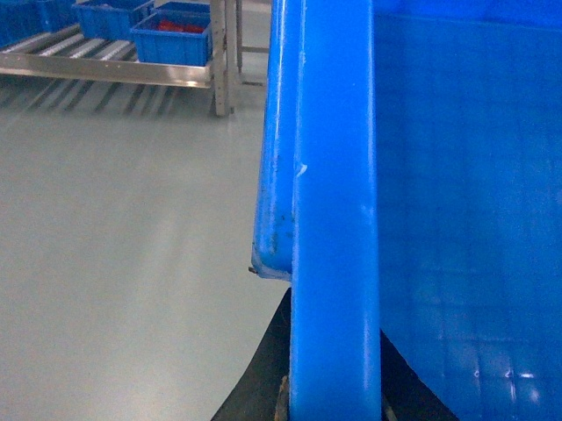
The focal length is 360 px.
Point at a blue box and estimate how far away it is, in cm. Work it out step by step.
Position in the image: (171, 42)
Edge pixels: (132, 33), (211, 40)
Size in the image = sqrt((211 - 132)^2 + (40 - 33)^2) = 79 px
Physical size ≈ 35.5 cm
Distance from the camera = focal length * physical size / size in the image = 360 * 35.5 / 79 = 161.8 cm
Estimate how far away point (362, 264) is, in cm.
6.4
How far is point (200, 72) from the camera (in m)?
1.73
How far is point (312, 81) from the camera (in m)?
0.07
